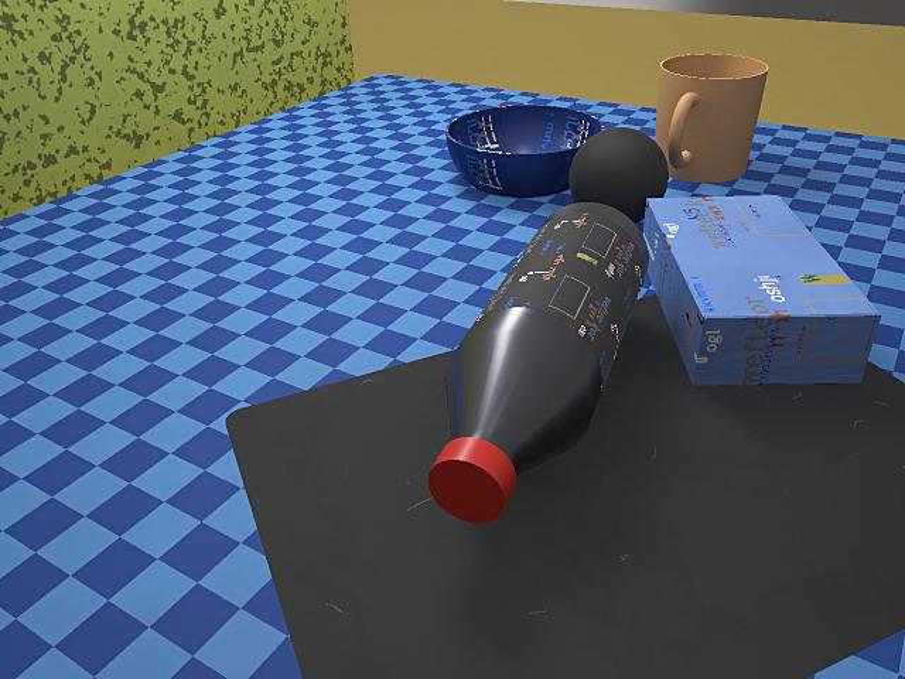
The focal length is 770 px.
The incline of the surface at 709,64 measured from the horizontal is 89°.
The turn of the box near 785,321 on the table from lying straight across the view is 89°.
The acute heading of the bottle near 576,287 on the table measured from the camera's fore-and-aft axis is 23°.
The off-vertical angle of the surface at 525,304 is 84°.
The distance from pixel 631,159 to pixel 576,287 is 189 mm.
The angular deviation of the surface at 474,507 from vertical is 0°.
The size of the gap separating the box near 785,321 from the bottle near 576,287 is 12 mm.
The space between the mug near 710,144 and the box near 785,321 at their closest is 97 mm.
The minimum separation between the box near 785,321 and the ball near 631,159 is 20 mm.
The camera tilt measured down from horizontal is 33°.
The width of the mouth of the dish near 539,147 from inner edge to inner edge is 120 mm.
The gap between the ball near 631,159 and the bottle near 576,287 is 87 mm.
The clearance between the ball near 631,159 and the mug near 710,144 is 31 mm.
